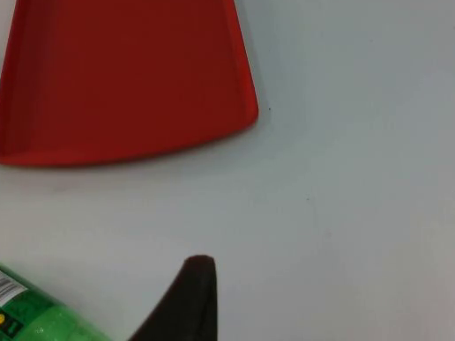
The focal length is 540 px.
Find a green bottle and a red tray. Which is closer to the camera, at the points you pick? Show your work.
Green bottle: pixel (3, 307), depth: about 35.4 cm
Red tray: pixel (126, 65), depth: about 58.1 cm
Depths: 35.4 < 58.1
Closer: green bottle
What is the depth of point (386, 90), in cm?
53.3
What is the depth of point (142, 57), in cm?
58.7
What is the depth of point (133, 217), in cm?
45.8
